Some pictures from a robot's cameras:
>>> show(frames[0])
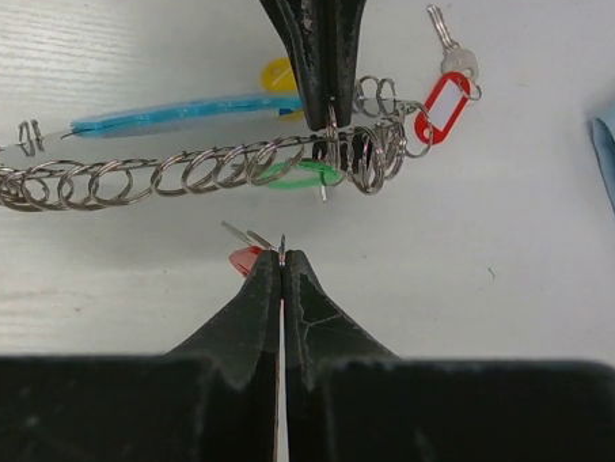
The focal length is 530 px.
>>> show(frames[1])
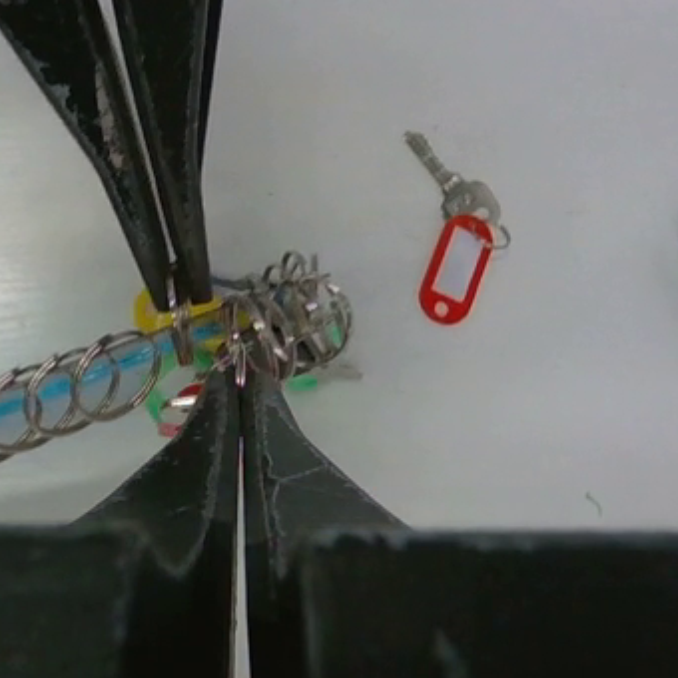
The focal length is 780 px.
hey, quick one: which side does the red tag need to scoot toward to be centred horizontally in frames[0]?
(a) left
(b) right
(a)
